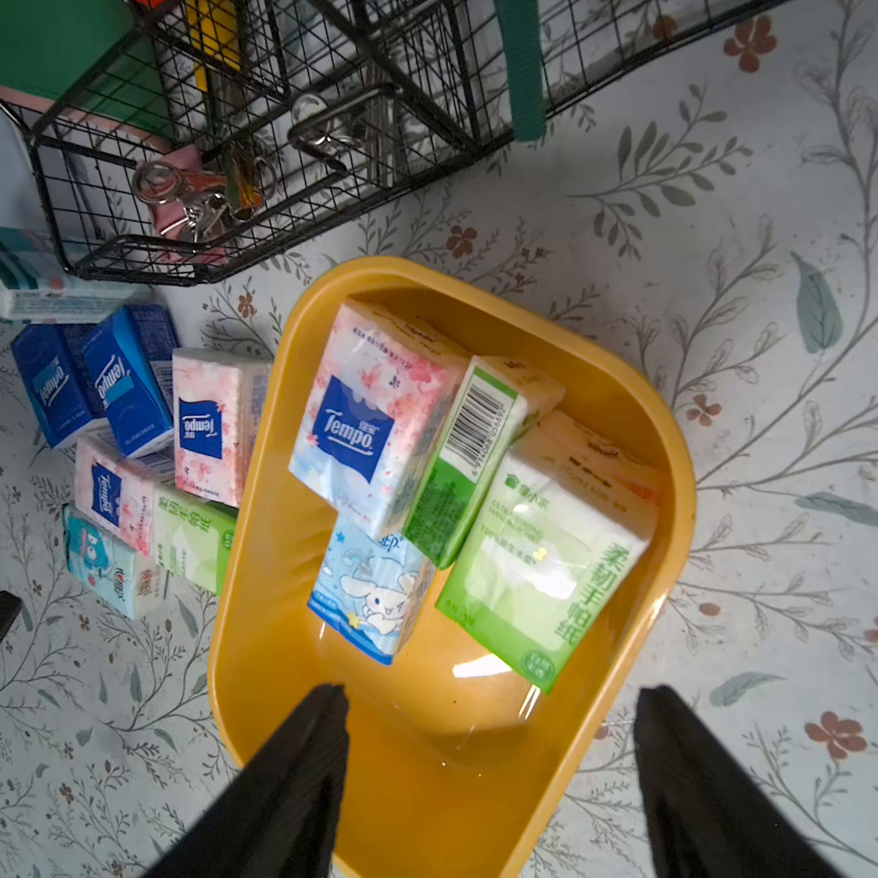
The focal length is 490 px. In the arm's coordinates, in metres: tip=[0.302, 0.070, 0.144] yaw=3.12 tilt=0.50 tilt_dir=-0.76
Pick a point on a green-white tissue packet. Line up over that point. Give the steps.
Green-white tissue packet: at (564, 528)
Going straight down, the gripper lands at: (584, 565)
Gap right in the picture ≈ -0.006 m
Gap up in the picture ≈ 0.011 m
Picture right, in the arm's axes = (cos(yaw), sin(yaw)) = (cos(3.12), sin(3.12)) = (-1.000, 0.022)
Picture up, in the arm's axes = (-sin(yaw), cos(yaw)) = (-0.022, -1.000)
Move = gap right × picture right + gap up × picture up = -0.006 × (-1.000, 0.022) + 0.011 × (-0.022, -1.000) = (0.006, -0.011) m
Target = tip + move = (0.302, 0.070) + (0.006, -0.011) = (0.308, 0.059) m
Length of the move = √(0.006² + (-0.011)²) = 0.013 m
Lined up before moving (within 0.02 m)? 0.013 < 0.02, so yes
